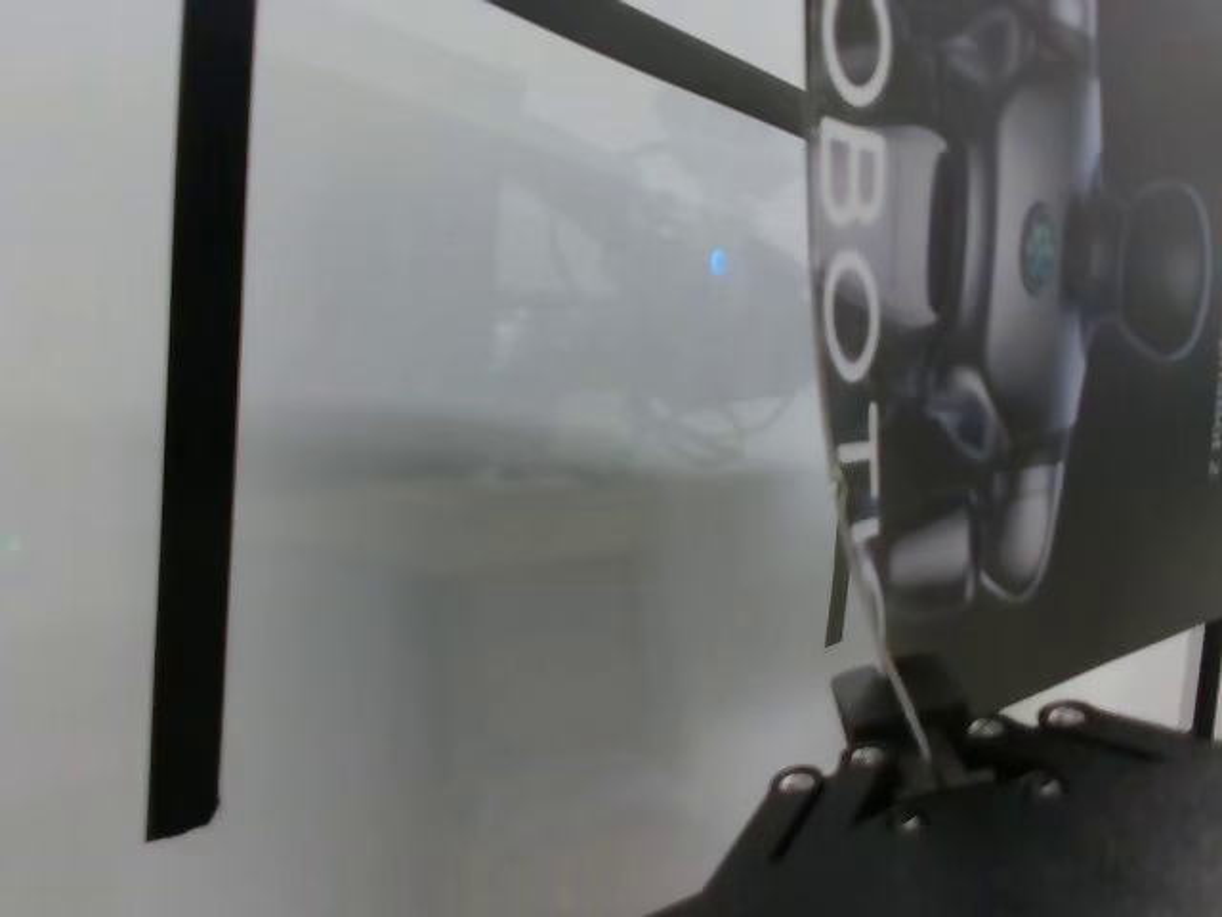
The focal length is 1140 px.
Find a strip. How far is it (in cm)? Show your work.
Location: (218, 27)
Endpoints: (167, 418), (236, 421)
Span in the image = √((236 − 167)² + (421 − 418)²) = 69 px
True span ≈ 1.3 cm
Depth = focal length × true span / span in the image = 1140 × 1.3 / 69 = 21.5 cm
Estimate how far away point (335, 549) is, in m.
0.258
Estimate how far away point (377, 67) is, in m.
0.249
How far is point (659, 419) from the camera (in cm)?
33.7
